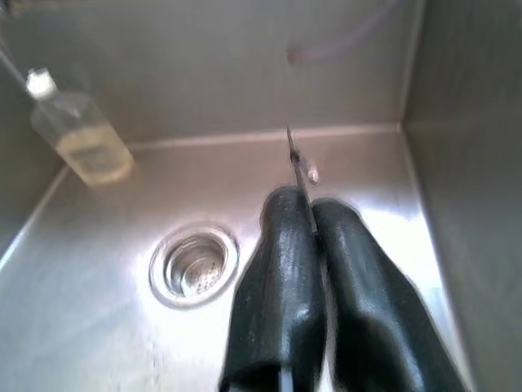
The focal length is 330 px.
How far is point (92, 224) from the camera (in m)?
0.44
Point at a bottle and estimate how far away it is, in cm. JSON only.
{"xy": [80, 135], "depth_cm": 42.0}
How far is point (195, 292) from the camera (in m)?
0.36
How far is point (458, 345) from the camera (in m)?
0.28
